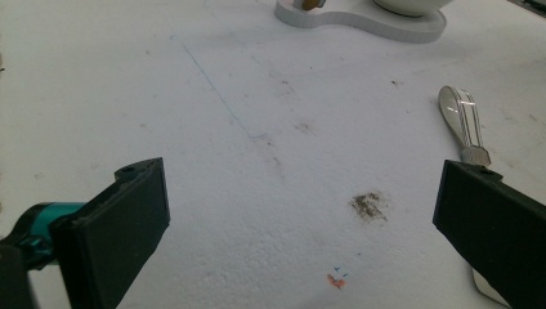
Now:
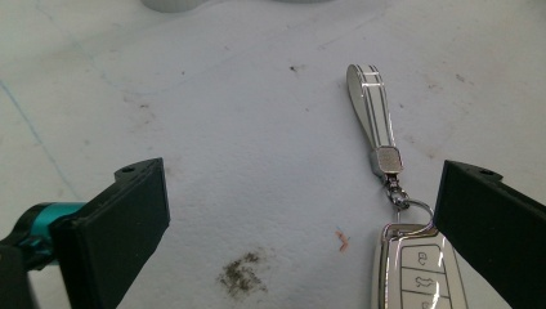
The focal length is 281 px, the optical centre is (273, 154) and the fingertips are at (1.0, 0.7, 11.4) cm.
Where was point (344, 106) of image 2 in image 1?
[436, 116]
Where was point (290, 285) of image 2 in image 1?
[404, 221]
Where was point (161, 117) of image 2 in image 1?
[298, 92]
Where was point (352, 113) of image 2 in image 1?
[442, 122]
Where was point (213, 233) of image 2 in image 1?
[343, 174]
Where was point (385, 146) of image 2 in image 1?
[476, 146]
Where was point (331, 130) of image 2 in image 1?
[427, 130]
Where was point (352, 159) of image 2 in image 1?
[445, 152]
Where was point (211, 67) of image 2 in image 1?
[331, 68]
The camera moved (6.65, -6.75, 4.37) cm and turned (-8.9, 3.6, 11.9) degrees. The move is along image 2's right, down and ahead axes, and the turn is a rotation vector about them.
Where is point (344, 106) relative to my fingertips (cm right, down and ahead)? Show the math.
In image 1: (436, 116)
Lens distortion: small
With the camera's turn undone = (436, 116) rotated by (8.9, -3.6, -11.9) degrees = (404, 41)
Parallax in y = 41 − 106 = -65 px
Pixels from centre = 41 − 154 = -113 px
Depth = (focal length × move down − pixels from centre × move ahead) / parallax = (281 × (-6.75) − (-113) × 4.37) / (-65) = (-1896.75 − (-493.81)) / (-65) = -1402.94 / (-65) = 21.6 cm
Right of the camera = (x − centre x) × depth / focal length = (344 − 273) × 21.6 / 281 = 5.5 cm
Down from the camera = (y − centre y) × depth / focal length = (106 − 154) × 21.6 / 281 = -3.7 cm
From the fingertips = (right, down, depth) − fingertips = (5.5, -3.7, 21.6) − (1.0, 0.7, 11.4) = (4.5, -4.4, 10.2) cm
Between the fingers? no
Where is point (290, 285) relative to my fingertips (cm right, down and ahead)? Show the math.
In image 1: (404, 221)
Lens distortion: small
With the camera's turn undone = (404, 221) rotated by (8.9, -3.6, -11.9) degrees = (387, 150)
Parallax in y = 150 − 285 = -135 px
Pixels from centre = 150 − 154 = -4 px
Depth = (focal length × move down − pixels from centre × move ahead) / parallax = (281 × (-6.75) − (-4) × 4.37) / (-135) = (-1896.75 − (-17.48)) / (-135) = -1879.27 / (-135) = 13.9 cm
Right of the camera = (x − centre x) × depth / focal length = (290 − 273) × 13.9 / 281 = 0.8 cm
Down from the camera = (y − centre y) × depth / focal length = (285 − 154) × 13.9 / 281 = 6.5 cm
From the fingertips = (right, down, depth) − fingertips = (0.8, 6.5, 13.9) − (1.0, 0.7, 11.4) = (-0.2, 5.8, 2.5) cm
Between the fingers? no
